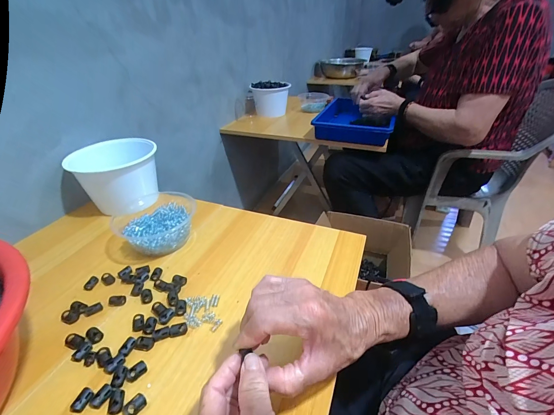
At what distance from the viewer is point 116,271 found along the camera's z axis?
43.3 centimetres

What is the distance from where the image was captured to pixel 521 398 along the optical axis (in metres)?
0.183

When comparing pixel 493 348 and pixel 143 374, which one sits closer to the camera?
pixel 493 348

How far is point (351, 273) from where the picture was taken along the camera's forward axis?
0.417 metres

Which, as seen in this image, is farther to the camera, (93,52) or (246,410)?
(93,52)

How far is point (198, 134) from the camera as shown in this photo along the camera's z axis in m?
0.946

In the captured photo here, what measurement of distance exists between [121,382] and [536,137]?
1249 mm

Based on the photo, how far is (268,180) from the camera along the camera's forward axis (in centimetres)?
162.0

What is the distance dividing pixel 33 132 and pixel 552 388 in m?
0.752

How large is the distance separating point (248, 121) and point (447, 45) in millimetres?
694

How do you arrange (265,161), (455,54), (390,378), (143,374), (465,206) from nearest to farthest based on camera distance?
(143,374), (390,378), (455,54), (465,206), (265,161)

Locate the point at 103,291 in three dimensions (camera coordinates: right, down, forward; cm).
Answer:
(-25.4, 12.3, 40.3)

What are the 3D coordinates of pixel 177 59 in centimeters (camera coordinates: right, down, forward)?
(-28.3, -42.0, 78.2)

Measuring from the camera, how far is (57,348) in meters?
0.333

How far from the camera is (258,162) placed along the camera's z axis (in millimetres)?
1497

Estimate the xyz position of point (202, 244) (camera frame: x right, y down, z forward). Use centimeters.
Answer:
(-13.4, 6.7, 49.2)

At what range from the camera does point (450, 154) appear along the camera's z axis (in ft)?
2.643

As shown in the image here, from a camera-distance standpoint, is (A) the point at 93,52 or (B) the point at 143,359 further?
(A) the point at 93,52

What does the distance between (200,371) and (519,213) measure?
1.910 m

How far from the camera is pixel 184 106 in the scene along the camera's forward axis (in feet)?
2.806

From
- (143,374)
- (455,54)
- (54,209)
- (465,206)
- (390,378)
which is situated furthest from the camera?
(465,206)

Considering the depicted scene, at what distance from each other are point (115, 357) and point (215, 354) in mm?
113

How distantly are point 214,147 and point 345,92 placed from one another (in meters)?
1.223
